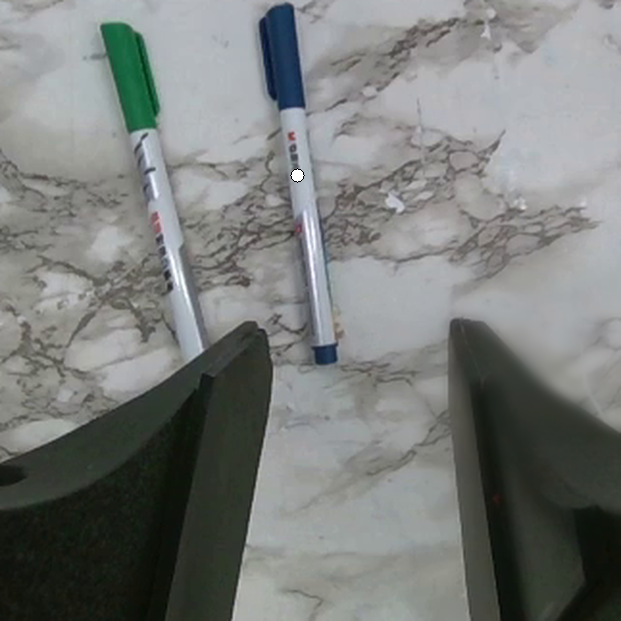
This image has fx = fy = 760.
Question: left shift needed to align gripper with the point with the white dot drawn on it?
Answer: Yes

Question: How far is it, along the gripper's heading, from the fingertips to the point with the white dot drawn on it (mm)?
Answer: It's 126 millimeters.

